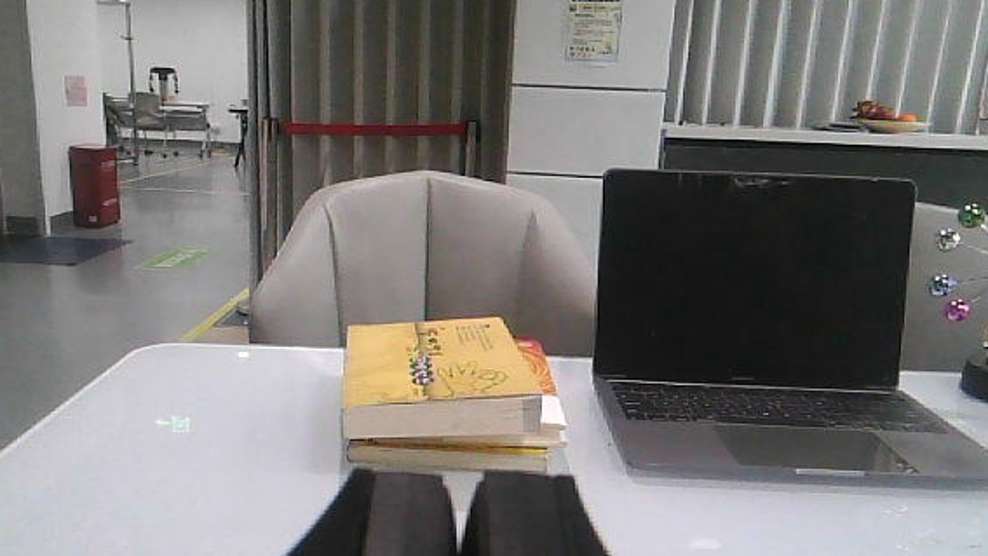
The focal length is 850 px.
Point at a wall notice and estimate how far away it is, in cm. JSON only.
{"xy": [595, 23], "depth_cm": 302.2}
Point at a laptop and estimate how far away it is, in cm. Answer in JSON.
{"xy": [769, 328], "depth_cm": 83.5}
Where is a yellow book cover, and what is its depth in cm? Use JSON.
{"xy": [436, 363], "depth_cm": 68.9}
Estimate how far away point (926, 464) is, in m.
0.669
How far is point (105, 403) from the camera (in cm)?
75.9
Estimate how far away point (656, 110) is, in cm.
308.0
